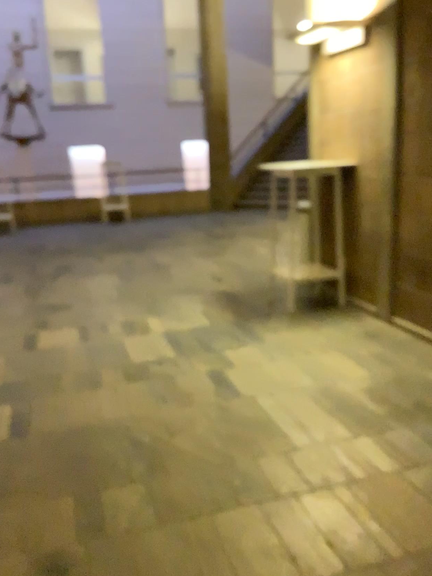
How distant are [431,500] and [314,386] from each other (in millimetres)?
1113

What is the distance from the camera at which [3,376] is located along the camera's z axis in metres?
3.61

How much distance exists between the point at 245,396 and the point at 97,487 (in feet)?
3.45

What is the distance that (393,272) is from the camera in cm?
412

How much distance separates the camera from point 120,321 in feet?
15.1

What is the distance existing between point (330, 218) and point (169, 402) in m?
2.36

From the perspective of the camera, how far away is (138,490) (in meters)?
2.30

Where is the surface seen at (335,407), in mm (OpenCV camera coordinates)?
(627, 624, 2949)

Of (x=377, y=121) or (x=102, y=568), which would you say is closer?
(x=102, y=568)

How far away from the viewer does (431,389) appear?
10.2 feet

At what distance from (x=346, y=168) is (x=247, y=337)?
1.62 m

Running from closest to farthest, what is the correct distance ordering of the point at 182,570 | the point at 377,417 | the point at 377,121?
1. the point at 182,570
2. the point at 377,417
3. the point at 377,121

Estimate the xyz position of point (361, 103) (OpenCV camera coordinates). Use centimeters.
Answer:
(108, -136, 419)

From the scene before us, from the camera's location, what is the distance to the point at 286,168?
4.47 metres

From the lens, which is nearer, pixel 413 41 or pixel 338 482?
pixel 338 482

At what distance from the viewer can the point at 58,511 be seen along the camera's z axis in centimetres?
219

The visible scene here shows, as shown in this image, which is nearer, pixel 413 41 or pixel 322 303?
pixel 413 41

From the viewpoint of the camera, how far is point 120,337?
13.9ft

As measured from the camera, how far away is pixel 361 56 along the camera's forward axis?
13.4 feet

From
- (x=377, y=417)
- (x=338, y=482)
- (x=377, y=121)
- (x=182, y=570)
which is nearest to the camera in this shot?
(x=182, y=570)

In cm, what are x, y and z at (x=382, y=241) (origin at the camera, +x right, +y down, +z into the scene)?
(121, -34, 412)

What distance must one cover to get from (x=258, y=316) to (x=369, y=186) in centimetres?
132

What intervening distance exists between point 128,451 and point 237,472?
54 cm
